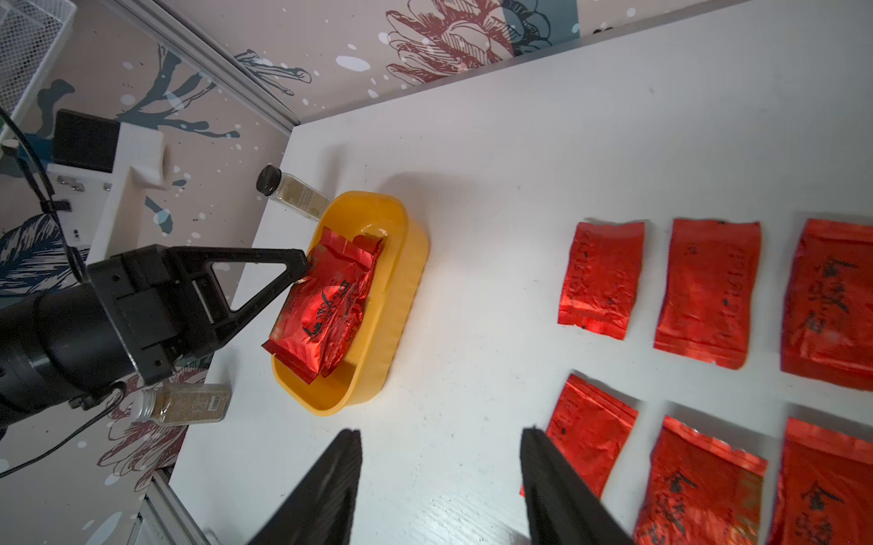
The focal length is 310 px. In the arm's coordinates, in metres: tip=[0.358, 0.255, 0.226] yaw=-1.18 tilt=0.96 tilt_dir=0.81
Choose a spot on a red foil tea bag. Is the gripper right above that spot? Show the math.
Red foil tea bag: at (714, 248)
Spot straight below the gripper: (558, 418)
Offset right in the image ≈ 0.130 m
Offset up in the image ≈ 0.116 m
Image right, in the arm's axes = (cos(yaw), sin(yaw)) = (cos(-1.18), sin(-1.18)) = (0.381, -0.925)
Image up, in the arm's axes = (-sin(yaw), cos(yaw)) = (0.925, 0.381)
Move = offset right × image right + offset up × image up = 0.130 × (0.381, -0.925) + 0.116 × (0.925, 0.381) = (0.157, -0.076) m
Goal = tip + move = (0.358, 0.255) + (0.157, -0.076) = (0.515, 0.179) m
Length of the move = √(0.157² + (-0.076)²) = 0.174 m
Lined up (within 0.02 m)? 0.174 ≥ 0.02, so no
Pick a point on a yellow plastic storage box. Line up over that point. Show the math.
Yellow plastic storage box: at (362, 212)
Spot straight below the gripper: (558, 418)
Offset right in the image ≈ -0.233 m
Offset up in the image ≈ 0.243 m
Image right, in the arm's axes = (cos(yaw), sin(yaw)) = (cos(-1.18), sin(-1.18)) = (0.381, -0.925)
Image up, in the arm's axes = (-sin(yaw), cos(yaw)) = (0.925, 0.381)
Move = offset right × image right + offset up × image up = -0.233 × (0.381, -0.925) + 0.243 × (0.925, 0.381) = (0.136, 0.308) m
Goal = tip + move = (0.358, 0.255) + (0.136, 0.308) = (0.494, 0.563) m
Length of the move = √(0.136² + 0.308²) = 0.337 m
Lined up before the move (within 0.02 m)? 0.337 ≥ 0.02, so no
